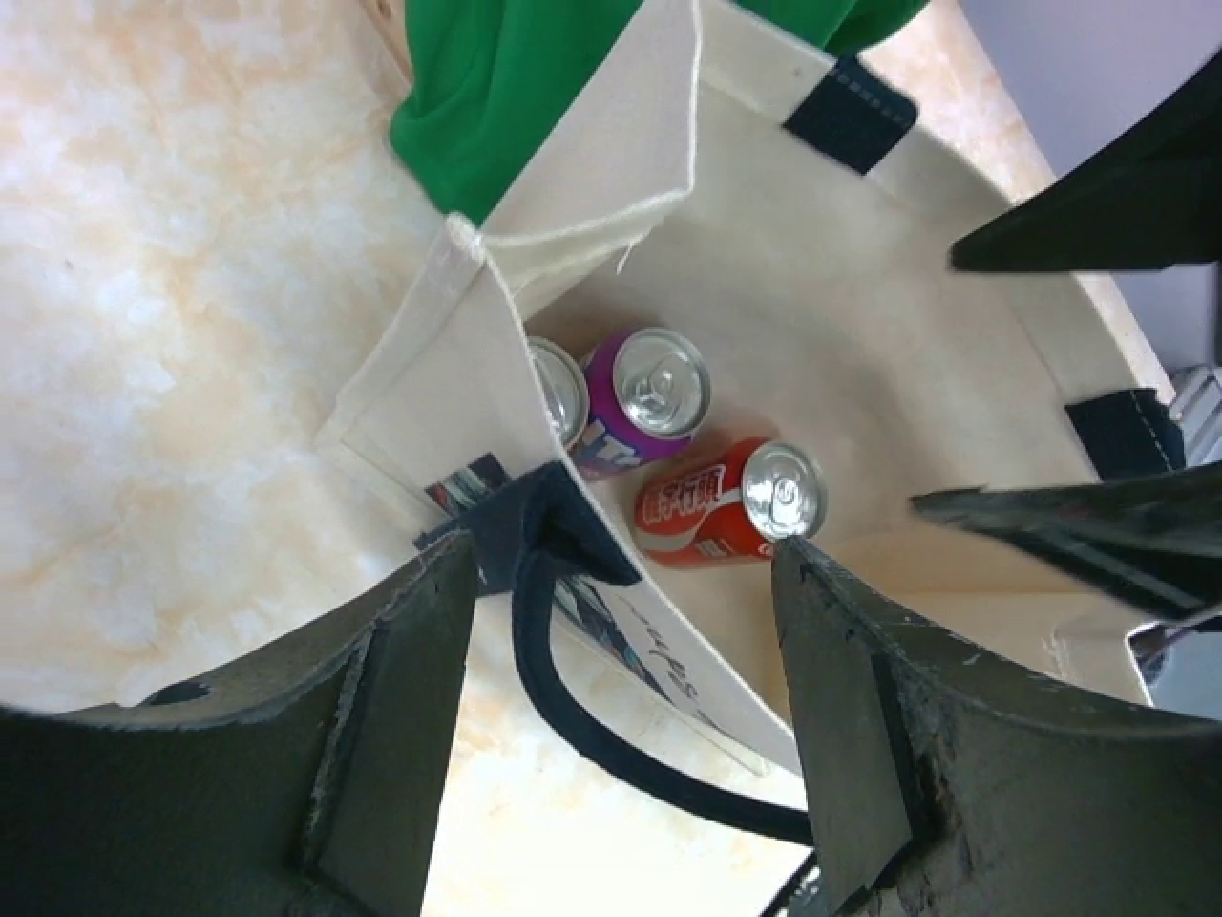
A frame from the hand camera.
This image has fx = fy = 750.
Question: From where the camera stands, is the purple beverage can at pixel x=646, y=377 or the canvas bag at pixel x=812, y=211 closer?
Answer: The canvas bag is closer to the camera.

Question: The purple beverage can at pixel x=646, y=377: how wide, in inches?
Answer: roughly 2.3in

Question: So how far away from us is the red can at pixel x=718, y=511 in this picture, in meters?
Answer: Around 0.375m.

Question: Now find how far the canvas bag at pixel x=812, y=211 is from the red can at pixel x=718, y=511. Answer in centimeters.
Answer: Close to 15.0cm.

